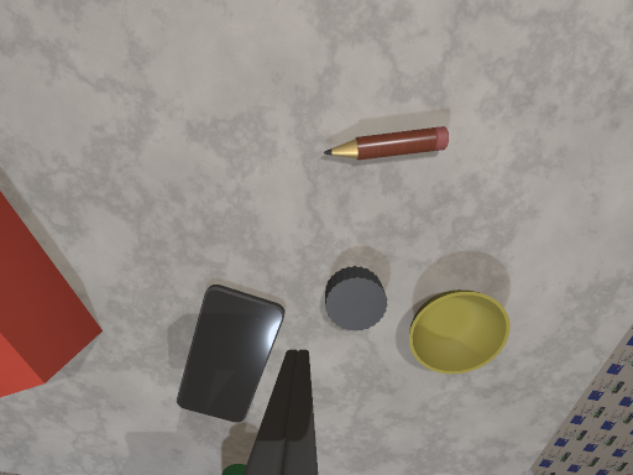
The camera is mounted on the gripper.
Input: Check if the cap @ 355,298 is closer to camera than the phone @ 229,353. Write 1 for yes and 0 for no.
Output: 1
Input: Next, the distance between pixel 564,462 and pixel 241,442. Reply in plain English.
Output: It's about 2.172 metres.
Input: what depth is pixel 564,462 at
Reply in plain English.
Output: Roughly 1.602 metres from the viewpoint.
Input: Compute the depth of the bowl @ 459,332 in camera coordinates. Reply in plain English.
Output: Roughly 0.276 metres.
